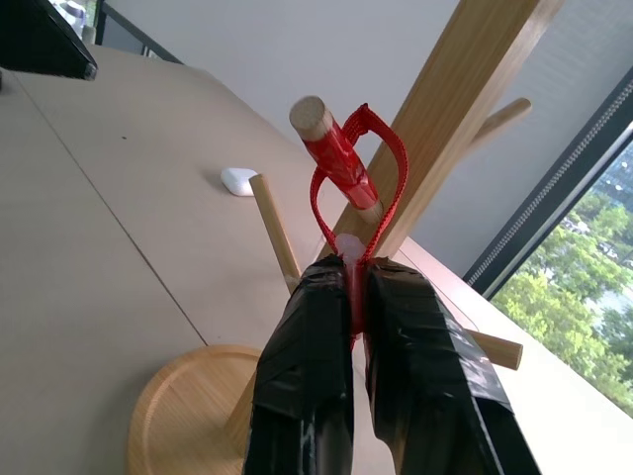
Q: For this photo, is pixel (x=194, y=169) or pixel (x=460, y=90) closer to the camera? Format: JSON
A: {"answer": "pixel (x=460, y=90)"}
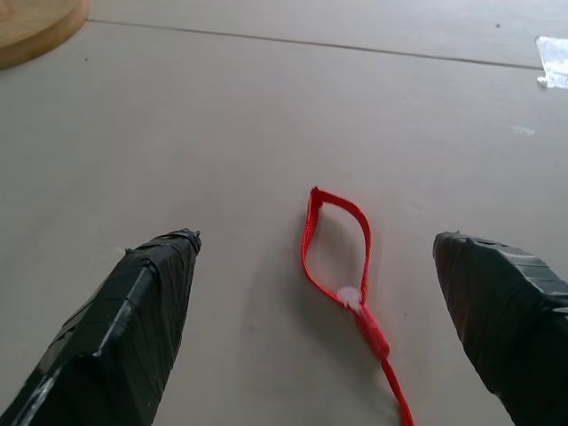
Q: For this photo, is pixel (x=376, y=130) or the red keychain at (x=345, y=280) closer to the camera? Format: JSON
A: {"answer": "red keychain at (x=345, y=280)"}
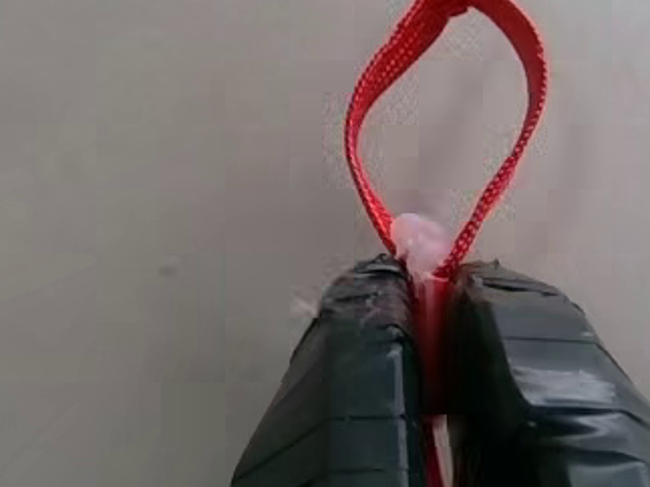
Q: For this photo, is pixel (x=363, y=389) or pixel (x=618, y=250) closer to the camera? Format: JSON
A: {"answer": "pixel (x=363, y=389)"}
